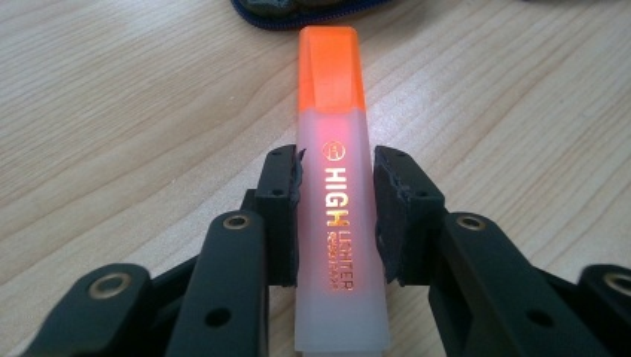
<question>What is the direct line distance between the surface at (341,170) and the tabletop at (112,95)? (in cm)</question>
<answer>They're about 9.8 centimetres apart.</answer>
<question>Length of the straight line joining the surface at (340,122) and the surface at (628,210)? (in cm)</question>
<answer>About 10.8 centimetres apart.</answer>
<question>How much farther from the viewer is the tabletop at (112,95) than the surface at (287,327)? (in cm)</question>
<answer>Roughly 3.7 centimetres.</answer>
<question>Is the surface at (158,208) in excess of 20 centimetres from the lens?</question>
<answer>nope</answer>
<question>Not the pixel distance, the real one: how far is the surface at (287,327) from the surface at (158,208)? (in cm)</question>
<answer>That's roughly 5.9 centimetres.</answer>
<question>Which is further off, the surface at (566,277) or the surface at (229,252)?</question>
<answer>My answer is the surface at (566,277).</answer>
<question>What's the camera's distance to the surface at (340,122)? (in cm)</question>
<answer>Estimated at 10.1 centimetres.</answer>
